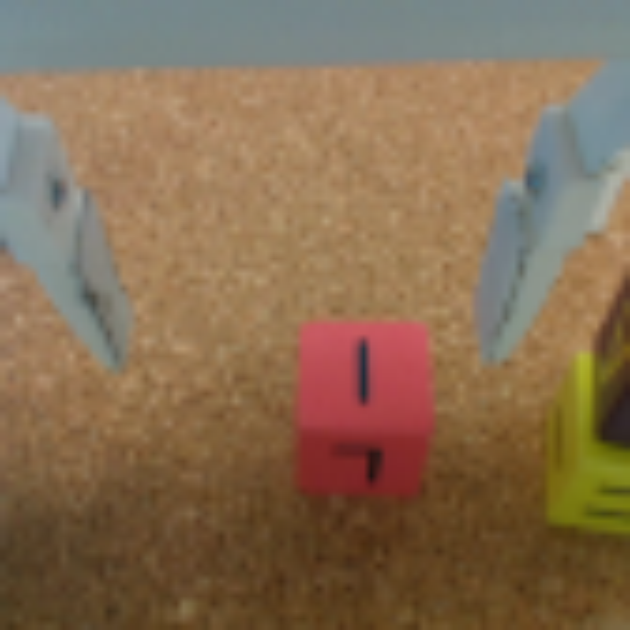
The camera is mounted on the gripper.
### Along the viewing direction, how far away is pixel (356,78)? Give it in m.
~0.340 m

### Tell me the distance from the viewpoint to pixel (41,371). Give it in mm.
~244 mm

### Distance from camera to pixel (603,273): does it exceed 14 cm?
Yes

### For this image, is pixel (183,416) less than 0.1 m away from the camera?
No

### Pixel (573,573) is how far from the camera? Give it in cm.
~20.9 cm

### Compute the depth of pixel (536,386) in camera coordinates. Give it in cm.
~24.5 cm

